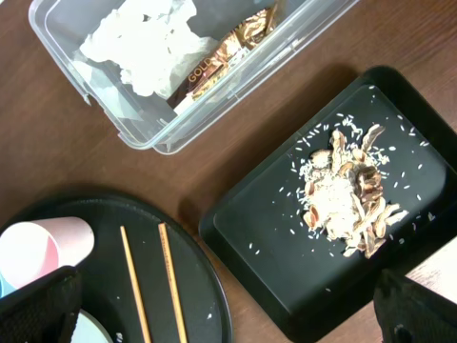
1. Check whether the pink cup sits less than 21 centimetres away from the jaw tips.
No.
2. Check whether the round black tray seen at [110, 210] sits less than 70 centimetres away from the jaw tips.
Yes.
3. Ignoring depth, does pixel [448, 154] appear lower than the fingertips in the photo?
No.
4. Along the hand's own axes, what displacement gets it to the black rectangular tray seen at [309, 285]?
Right by 9.9 centimetres, down by 20.7 centimetres, forward by 20.8 centimetres.
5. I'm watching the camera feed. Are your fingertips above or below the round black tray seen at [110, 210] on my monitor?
Below.
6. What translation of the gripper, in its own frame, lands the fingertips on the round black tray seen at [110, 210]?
Left by 15.0 centimetres, down by 14.1 centimetres, forward by 26.9 centimetres.
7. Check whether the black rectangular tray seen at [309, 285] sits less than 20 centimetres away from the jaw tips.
No.
